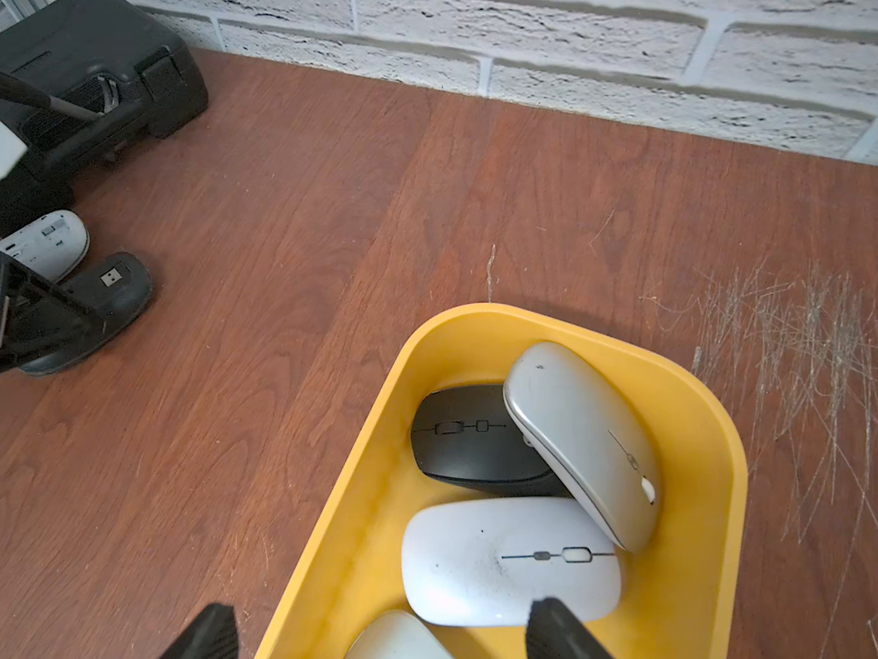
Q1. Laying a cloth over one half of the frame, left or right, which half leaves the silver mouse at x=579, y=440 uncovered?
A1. Left

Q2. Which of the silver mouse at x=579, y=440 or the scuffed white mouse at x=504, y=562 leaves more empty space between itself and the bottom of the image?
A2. The silver mouse

